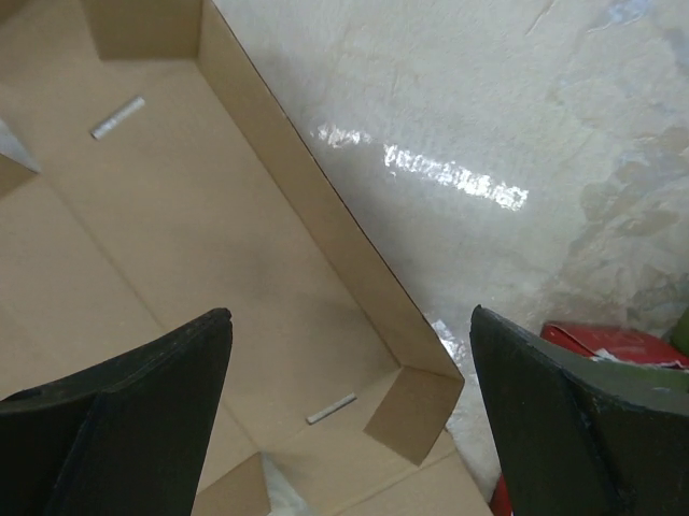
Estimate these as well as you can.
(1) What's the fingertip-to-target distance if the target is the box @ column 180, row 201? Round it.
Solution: ~11 cm
